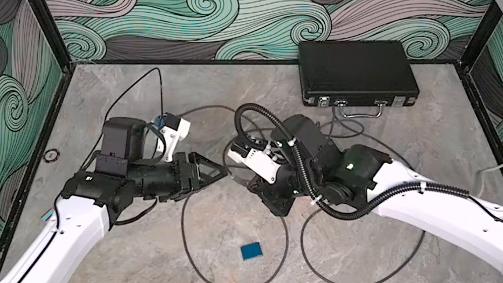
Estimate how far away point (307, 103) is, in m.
1.11
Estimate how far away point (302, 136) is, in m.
0.59
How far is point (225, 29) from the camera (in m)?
1.19
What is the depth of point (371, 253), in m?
0.88
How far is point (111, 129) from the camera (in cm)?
63.1
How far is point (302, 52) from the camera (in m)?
1.20
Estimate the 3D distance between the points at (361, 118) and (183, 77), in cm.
50.6
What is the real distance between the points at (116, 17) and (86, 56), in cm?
20.1
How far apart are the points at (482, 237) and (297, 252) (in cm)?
48.1
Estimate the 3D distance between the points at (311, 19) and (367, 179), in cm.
71.8
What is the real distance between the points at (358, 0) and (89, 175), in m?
0.83
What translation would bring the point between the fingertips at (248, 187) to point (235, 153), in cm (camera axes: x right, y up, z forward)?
-2.1, 7.6, -8.7
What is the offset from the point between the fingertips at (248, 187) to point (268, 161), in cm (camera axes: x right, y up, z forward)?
3.3, 6.4, -9.7
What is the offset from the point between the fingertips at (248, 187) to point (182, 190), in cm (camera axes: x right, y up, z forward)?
-10.5, 1.9, -11.1
